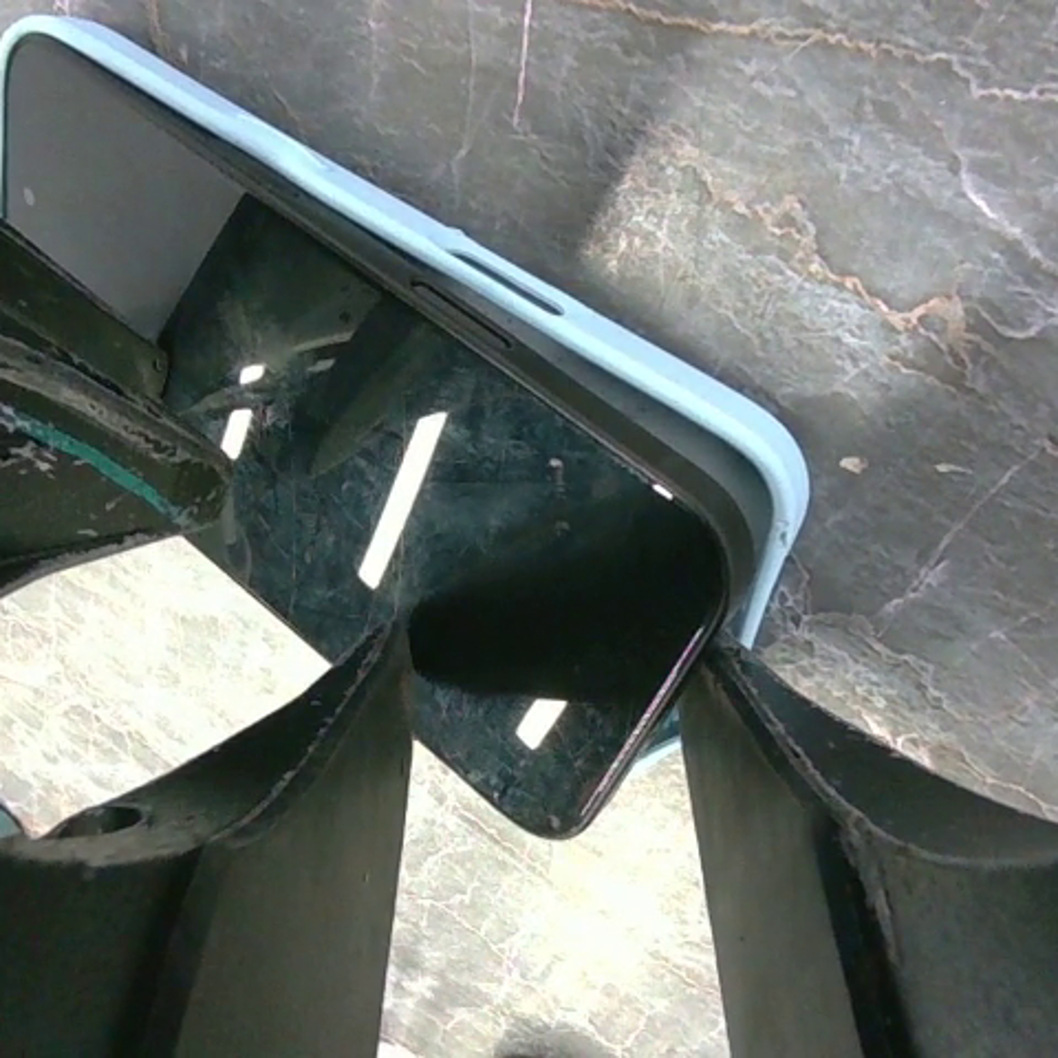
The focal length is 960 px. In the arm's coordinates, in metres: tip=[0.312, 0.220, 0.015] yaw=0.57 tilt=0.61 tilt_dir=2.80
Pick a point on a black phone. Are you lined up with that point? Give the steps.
Black phone: at (461, 501)
Where the gripper would land if lowered straight down: (553, 639)
Error right in the picture ≈ -0.010 m
Error up in the picture ≈ 0.025 m
Picture right, in the arm's axes = (cos(yaw), sin(yaw)) = (cos(0.57), sin(0.57)) = (0.842, 0.540)
Picture up, in the arm's axes = (-sin(yaw), cos(yaw)) = (-0.540, 0.842)
Move = error right × picture right + error up × picture up = -0.010 × (0.842, 0.540) + 0.025 × (-0.540, 0.842) = (-0.022, 0.016) m
Goal = tip + move = (0.312, 0.220) + (-0.022, 0.016) = (0.290, 0.236) m
Distance to move = √((-0.022)² + 0.016²) = 0.027 m
Lined up (within 0.02 m)? 0.027 ≥ 0.02, so no
